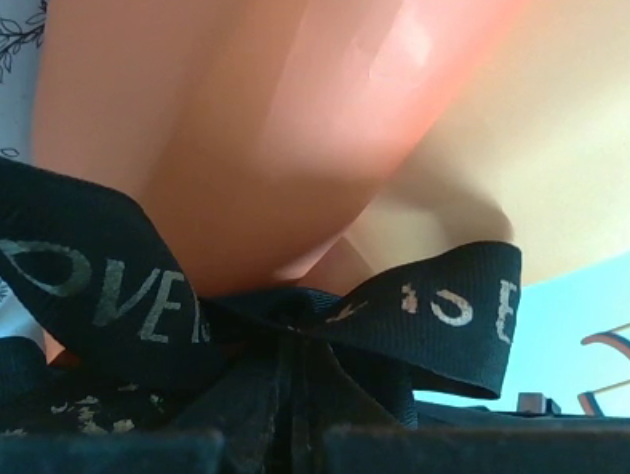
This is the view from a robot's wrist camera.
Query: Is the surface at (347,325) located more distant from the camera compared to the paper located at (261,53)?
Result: Yep.
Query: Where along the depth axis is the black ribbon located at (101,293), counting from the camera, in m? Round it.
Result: ~0.09 metres.
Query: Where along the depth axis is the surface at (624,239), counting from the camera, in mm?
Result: ~110 millimetres.
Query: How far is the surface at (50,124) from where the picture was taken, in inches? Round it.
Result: ~5 inches.
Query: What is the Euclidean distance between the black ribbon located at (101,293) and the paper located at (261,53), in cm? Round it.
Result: ~4 centimetres.
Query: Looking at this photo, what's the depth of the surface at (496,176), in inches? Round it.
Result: ~4 inches.
